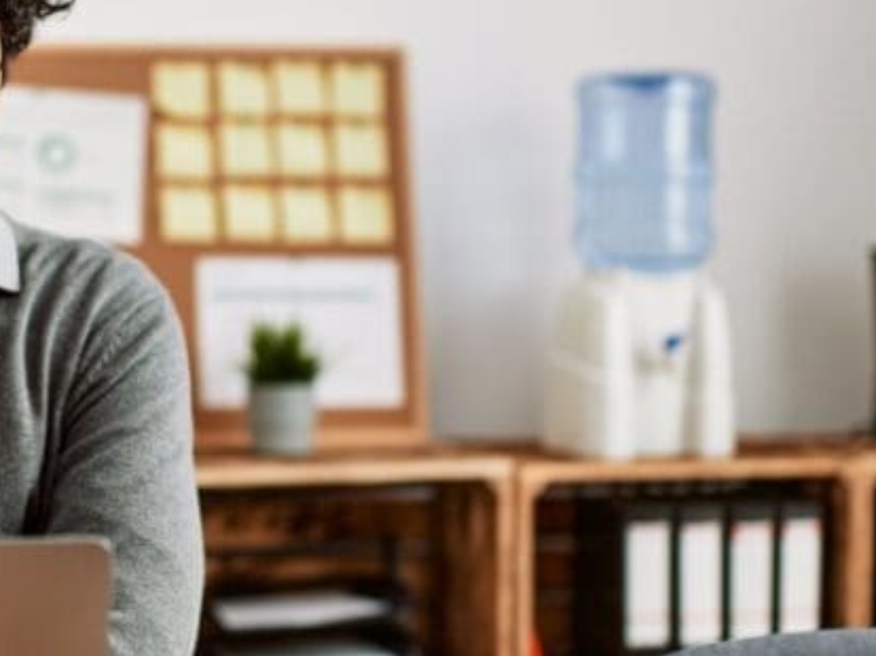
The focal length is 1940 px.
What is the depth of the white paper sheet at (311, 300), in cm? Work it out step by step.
Endpoints: (195, 333), (404, 333)
Real span ≈ 29.9 cm
Span in pixels = 404 − 195 = 209 px
Depth = focal length × real span / span in pixels = 1940 × 29.9 / 209 = 277.5 cm
